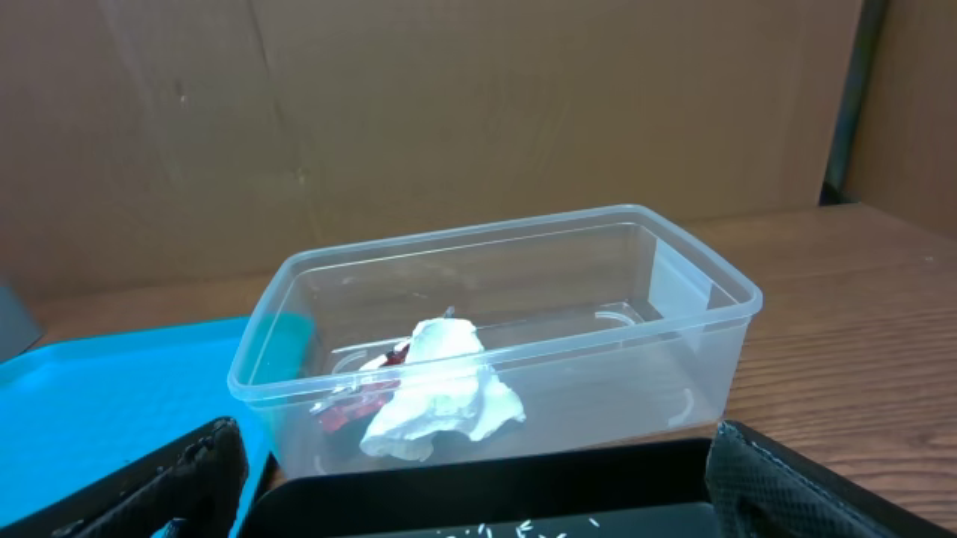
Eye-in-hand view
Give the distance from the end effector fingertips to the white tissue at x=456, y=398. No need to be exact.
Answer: About 8 inches.
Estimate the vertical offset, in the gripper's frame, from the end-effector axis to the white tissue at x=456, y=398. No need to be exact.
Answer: 5 inches down.
